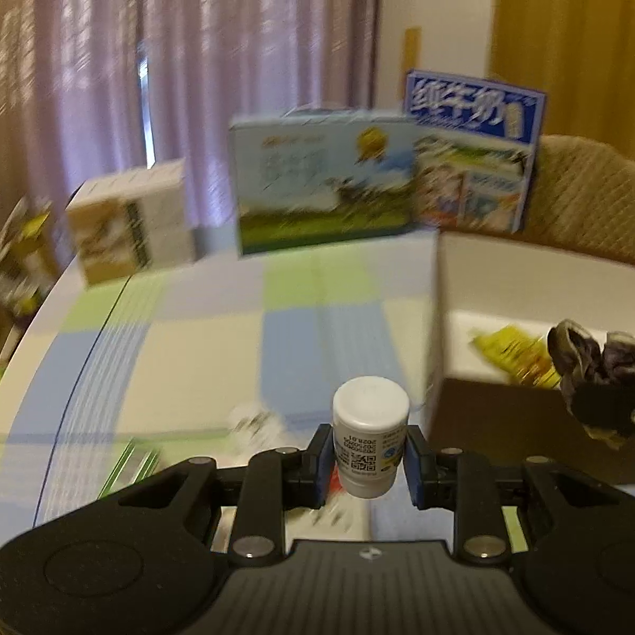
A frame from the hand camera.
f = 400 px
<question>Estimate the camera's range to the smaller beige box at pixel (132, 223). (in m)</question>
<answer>Roughly 0.463 metres from the viewpoint.</answer>
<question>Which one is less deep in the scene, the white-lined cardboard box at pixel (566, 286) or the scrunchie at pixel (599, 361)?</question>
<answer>The scrunchie, by the look of it.</answer>
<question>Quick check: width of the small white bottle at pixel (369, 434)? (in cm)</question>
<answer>That'd be about 2.4 centimetres.</answer>
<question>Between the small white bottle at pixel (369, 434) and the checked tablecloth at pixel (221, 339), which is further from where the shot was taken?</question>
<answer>I think the checked tablecloth.</answer>
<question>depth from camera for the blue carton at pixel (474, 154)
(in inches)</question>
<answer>22.7 inches from the camera.</answer>
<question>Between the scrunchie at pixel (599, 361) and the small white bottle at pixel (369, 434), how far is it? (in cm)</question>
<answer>approx 11.7 centimetres</answer>
